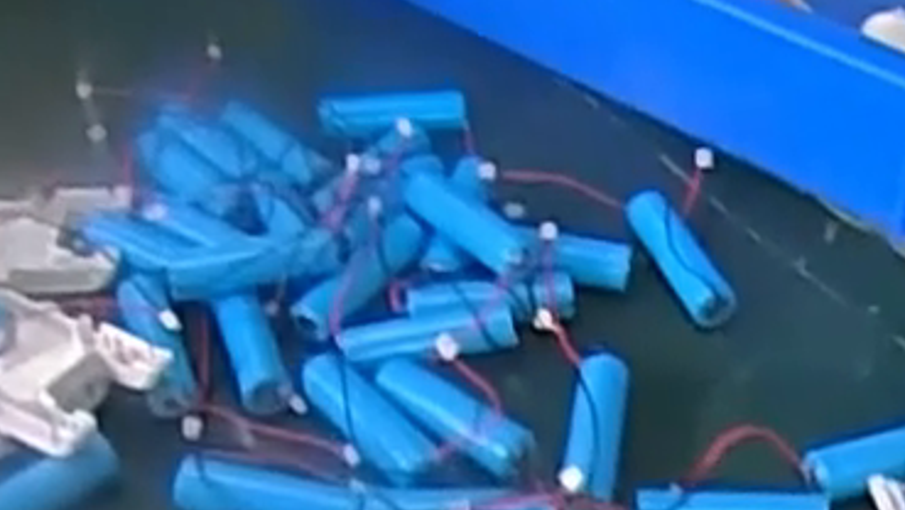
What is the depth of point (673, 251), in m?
0.506
